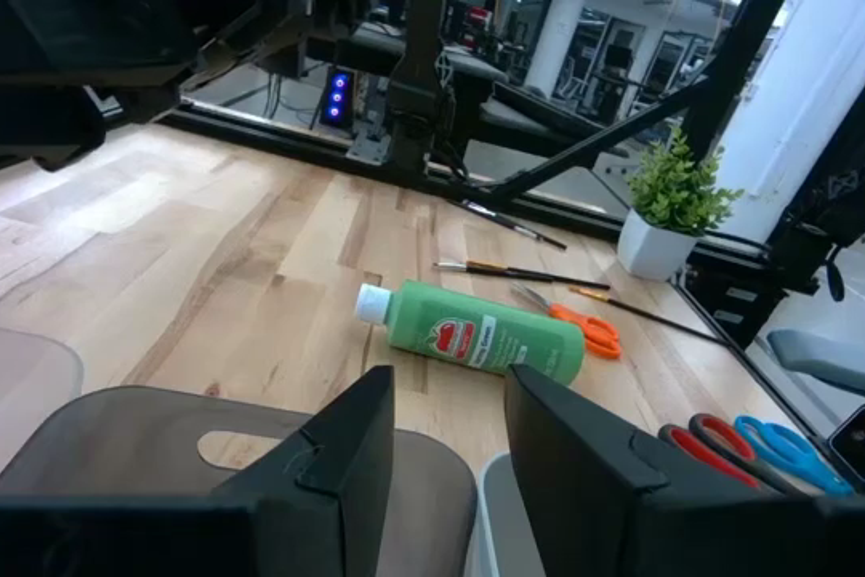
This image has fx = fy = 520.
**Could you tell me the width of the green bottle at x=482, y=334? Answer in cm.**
around 4.7 cm

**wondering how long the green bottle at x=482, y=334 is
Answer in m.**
around 0.161 m

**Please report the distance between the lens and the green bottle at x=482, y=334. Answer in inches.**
around 13.9 in

